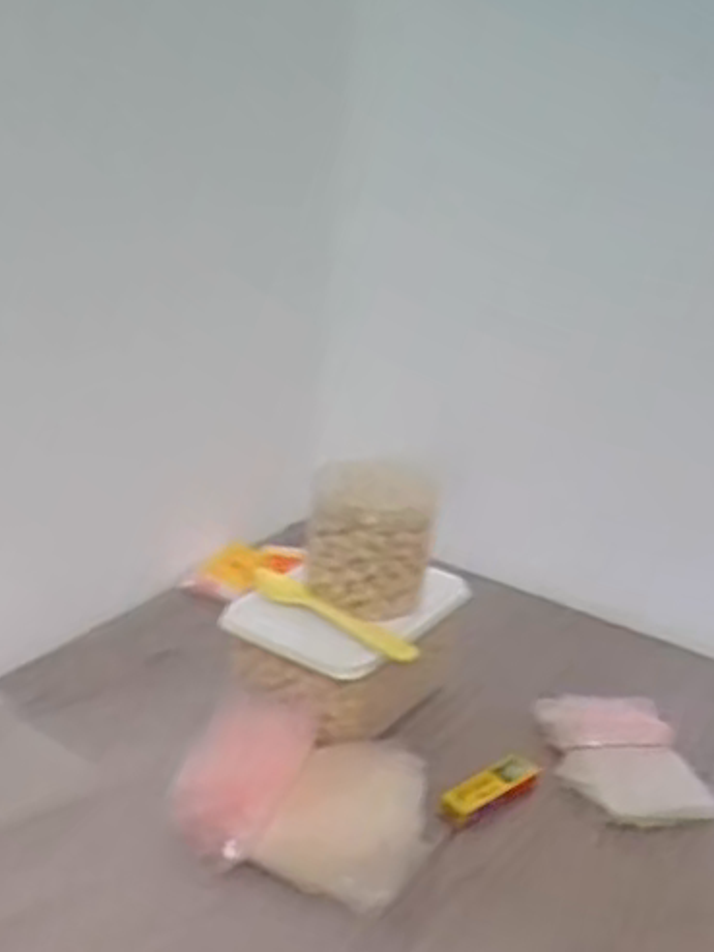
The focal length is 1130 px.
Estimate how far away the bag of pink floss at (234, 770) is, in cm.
77.9
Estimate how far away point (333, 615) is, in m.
0.849
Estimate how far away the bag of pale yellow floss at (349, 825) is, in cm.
76.5
